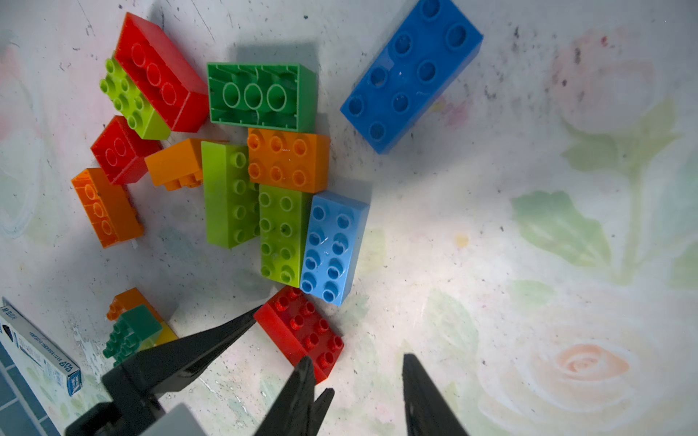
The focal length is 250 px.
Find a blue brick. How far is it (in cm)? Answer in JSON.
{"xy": [432, 47], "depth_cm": 11.3}
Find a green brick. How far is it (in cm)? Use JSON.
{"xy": [258, 96], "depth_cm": 14.7}
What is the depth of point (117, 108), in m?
0.18
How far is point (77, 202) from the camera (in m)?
0.30
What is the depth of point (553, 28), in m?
0.11
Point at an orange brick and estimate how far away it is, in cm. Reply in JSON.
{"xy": [289, 158], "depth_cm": 14.8}
